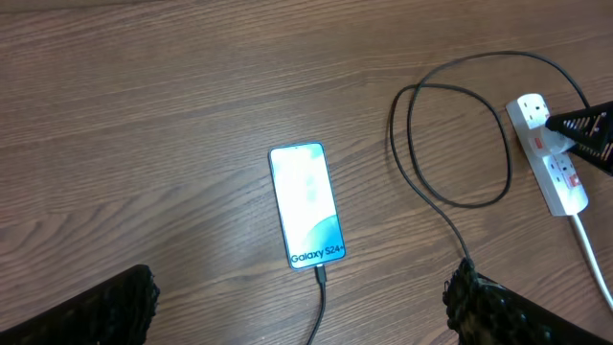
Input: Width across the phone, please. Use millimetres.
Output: 75
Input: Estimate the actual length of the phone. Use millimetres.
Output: 158
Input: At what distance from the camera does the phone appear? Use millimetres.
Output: 414
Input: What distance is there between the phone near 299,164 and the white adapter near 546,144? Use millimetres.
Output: 385
